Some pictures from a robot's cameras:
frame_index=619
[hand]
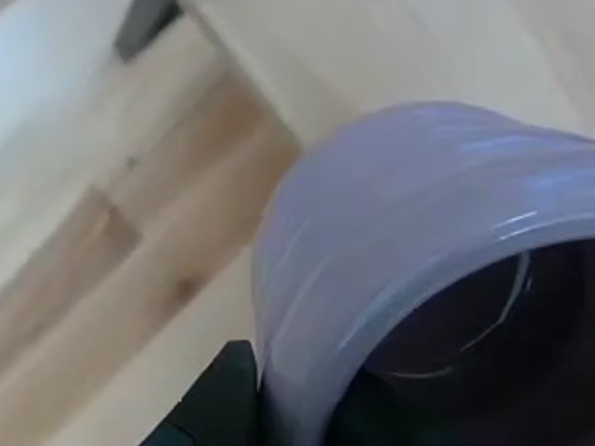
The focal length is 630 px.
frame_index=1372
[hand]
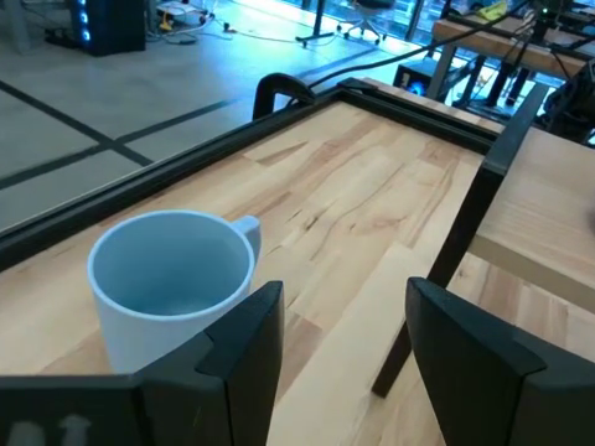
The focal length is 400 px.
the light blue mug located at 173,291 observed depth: 11.1 inches
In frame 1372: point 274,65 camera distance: 136.4 inches
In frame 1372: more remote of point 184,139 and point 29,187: Point 184,139
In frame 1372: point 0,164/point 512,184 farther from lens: Point 0,164
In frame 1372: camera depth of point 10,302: 11.2 inches
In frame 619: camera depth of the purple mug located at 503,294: 6.4 inches
